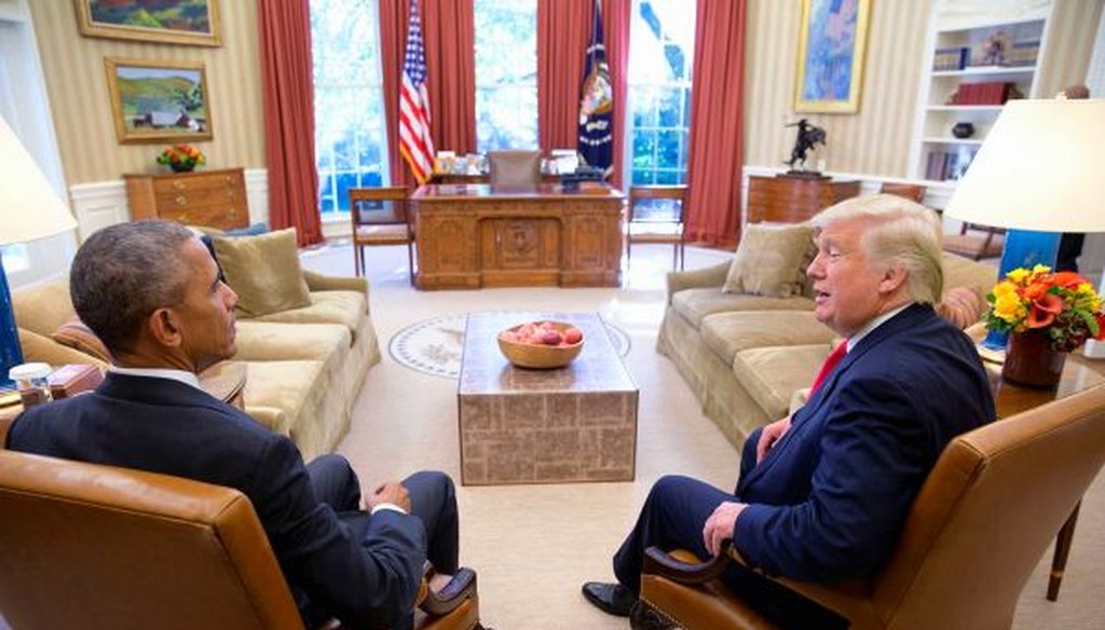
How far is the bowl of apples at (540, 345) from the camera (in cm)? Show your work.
Edges: (497, 342), (583, 342)
Physical size: about 36.8 cm
Size in the image = 583 - 497 = 86 px
Focal length: about 680 px
Depth = focal length * physical size / size in the image = 680 * 36.8 / 86 = 291.0 cm
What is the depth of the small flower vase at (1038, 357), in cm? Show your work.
Edges: (1004, 359), (1066, 359)
Physical size: about 18.4 cm
Size in the image = 1066 - 1004 = 62 px
Depth = focal length * physical size / size in the image = 680 * 18.4 / 62 = 201.8 cm
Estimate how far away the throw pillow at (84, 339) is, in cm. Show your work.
Edges: (65, 321), (108, 362)
Physical size: about 21.2 cm
Size in the image = sqrt((108 - 65)^2 + (362 - 321)^2) = 59 px
Depth = focal length * physical size / size in the image = 680 * 21.2 / 59 = 244.3 cm
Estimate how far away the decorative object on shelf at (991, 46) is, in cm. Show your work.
Edges: (973, 49), (1009, 49)
Physical size: about 29.1 cm
Size in the image = 1009 - 973 = 36 px
Depth = focal length * physical size / size in the image = 680 * 29.1 / 36 = 549.7 cm
